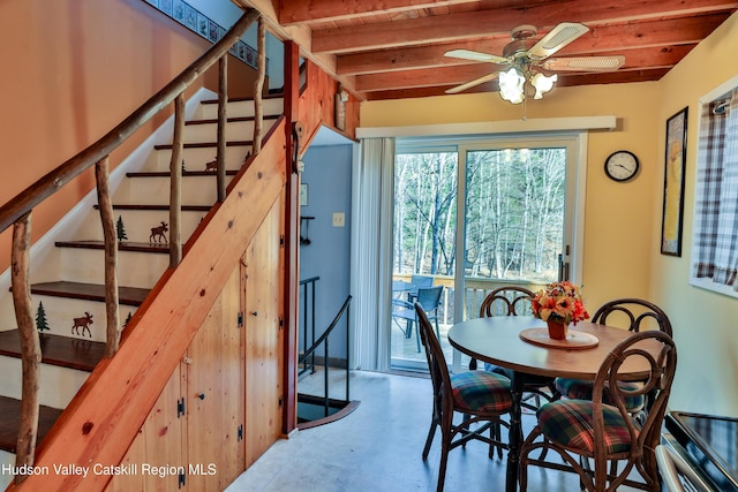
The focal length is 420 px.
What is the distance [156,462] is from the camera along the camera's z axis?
5.70ft

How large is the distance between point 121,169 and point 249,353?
4.83 ft

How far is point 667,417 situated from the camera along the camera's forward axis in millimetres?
1189

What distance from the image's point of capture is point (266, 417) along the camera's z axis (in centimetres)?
251

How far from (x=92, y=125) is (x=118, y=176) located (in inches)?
13.6

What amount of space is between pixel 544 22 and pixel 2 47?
9.12ft

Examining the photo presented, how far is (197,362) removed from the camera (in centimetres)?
195

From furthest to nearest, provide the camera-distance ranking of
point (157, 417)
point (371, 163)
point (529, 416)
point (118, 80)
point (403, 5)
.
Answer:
point (371, 163)
point (529, 416)
point (118, 80)
point (403, 5)
point (157, 417)

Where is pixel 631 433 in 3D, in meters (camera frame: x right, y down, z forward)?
(1.05, 0.75, 1.68)

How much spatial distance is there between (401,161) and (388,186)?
0.31m

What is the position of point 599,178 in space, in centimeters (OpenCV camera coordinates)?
(184, -55, 335)

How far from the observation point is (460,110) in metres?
3.65

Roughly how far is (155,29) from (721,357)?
399 centimetres

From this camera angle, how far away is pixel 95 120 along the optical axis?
2.46m

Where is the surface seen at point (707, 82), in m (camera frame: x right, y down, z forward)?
(1.98, -0.96, 2.44)

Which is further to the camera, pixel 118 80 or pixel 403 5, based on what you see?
pixel 118 80

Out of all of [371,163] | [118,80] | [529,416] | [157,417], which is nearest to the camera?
[157,417]

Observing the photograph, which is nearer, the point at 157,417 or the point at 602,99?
the point at 157,417

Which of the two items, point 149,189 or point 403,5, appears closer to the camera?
point 403,5

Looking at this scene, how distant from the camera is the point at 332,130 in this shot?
3.41m

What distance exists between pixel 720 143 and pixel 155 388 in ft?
9.94

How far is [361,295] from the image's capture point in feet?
12.8

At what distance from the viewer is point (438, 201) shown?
3.83m
